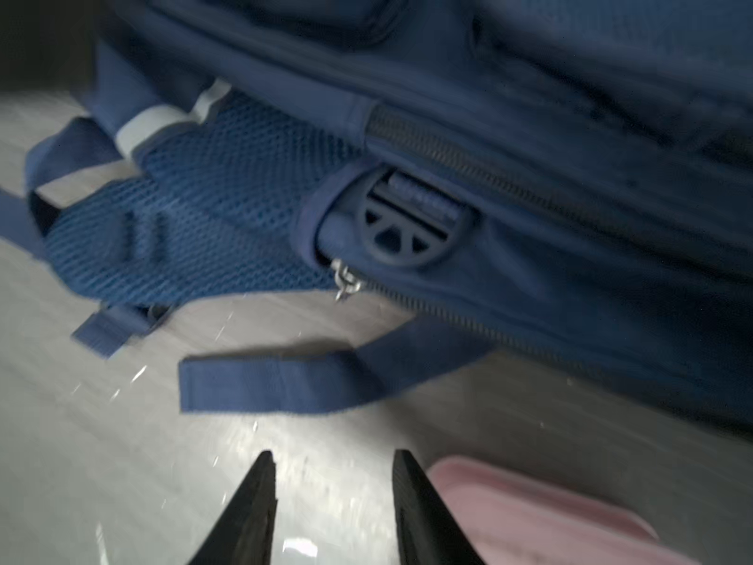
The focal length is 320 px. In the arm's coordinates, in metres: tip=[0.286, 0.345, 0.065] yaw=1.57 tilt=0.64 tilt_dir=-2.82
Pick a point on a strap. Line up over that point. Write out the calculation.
Strap: pixel (335, 381)
Spot straight below the gripper: (368, 422)
Offset right in the picture ≈ -0.015 m
Offset up in the picture ≈ 0.017 m
Picture right, in the arm's axes = (cos(yaw), sin(yaw)) = (cos(1.57), sin(1.57)) = (0.001, 1.000)
Picture up, in the arm's axes = (-sin(yaw), cos(yaw)) = (-1.000, 0.001)
Move = offset right × picture right + offset up × picture up = -0.015 × (0.001, 1.000) + 0.017 × (-1.000, 0.001) = (-0.017, -0.015) m
Target = tip + move = (0.286, 0.345) + (-0.017, -0.015) = (0.269, 0.330) m
Distance to move = √((-0.017)² + (-0.015)²) = 0.023 m
Lined up before moving (within 0.02 m)? 0.023 ≥ 0.02, so no
